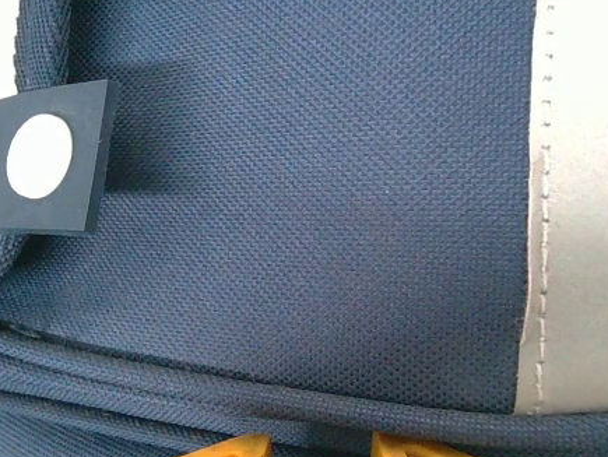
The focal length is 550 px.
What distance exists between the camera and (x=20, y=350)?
0.374 feet

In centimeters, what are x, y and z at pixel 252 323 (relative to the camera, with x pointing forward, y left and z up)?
(10.2, 1.0, -1.8)

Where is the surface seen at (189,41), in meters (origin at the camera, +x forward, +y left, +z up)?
(0.110, 0.022, 0.036)

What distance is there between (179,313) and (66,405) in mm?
31

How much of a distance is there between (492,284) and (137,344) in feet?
0.225

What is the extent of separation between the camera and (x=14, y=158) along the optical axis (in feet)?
0.333

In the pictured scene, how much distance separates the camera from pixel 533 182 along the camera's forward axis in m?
0.085

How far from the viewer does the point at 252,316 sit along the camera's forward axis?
102mm

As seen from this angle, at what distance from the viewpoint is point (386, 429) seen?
8.5cm

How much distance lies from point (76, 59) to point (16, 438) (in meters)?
0.080

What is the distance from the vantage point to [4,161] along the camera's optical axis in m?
0.103

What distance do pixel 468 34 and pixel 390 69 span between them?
0.014 metres

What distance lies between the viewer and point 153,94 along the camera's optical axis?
11.2 centimetres

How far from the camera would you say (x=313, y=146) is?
0.100m

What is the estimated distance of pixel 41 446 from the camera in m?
0.112

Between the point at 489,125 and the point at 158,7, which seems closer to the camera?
the point at 489,125

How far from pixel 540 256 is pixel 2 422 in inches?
4.45

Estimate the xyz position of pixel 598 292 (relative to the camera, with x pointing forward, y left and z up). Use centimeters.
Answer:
(8.3, -4.5, -1.0)

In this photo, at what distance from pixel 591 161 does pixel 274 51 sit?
5.7 cm

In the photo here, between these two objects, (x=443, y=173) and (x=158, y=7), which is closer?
(x=443, y=173)
